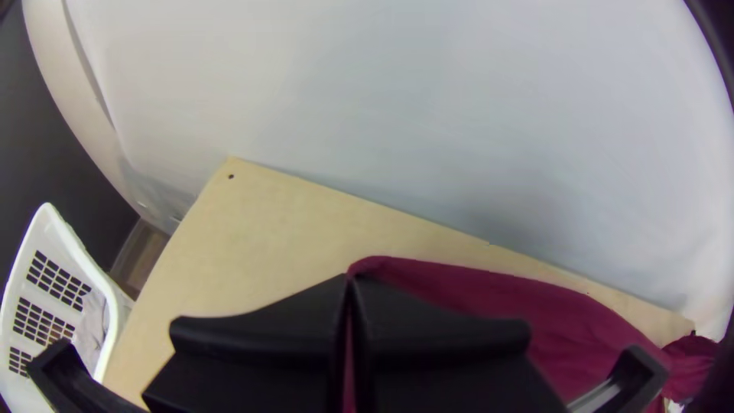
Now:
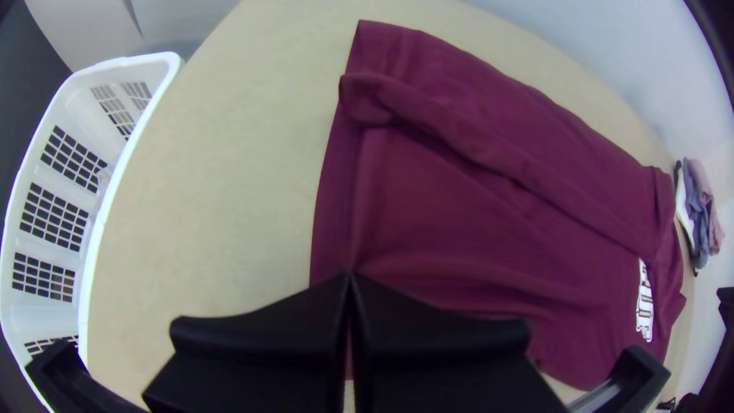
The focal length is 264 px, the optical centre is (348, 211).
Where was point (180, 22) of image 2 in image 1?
[150, 160]
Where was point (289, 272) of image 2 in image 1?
out of view
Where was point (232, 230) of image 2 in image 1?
out of view
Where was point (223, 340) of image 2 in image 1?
on the gripper
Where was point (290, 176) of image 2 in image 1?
out of view
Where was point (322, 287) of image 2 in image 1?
on the gripper
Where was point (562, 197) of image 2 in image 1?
out of view
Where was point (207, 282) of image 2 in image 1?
out of view
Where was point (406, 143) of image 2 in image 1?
out of view
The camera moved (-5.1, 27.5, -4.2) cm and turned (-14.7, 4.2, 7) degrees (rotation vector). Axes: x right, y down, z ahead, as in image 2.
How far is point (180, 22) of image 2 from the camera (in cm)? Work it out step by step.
Same point in image 1: (150, 160)
Lens distortion: too large to triangulate
Depth by eye ≈ 37.9 cm
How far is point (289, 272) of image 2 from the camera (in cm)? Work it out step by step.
Same point in image 1: out of view, so can't triangulate
Depth by eye ≈ 16.8 cm
